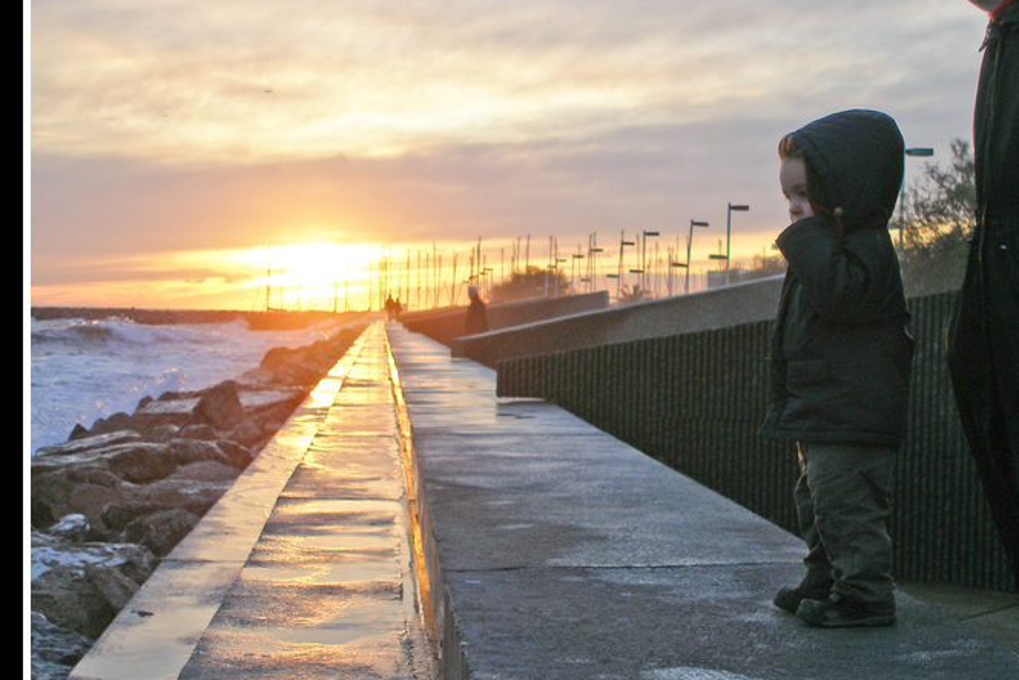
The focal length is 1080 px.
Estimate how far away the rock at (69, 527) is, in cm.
739.1
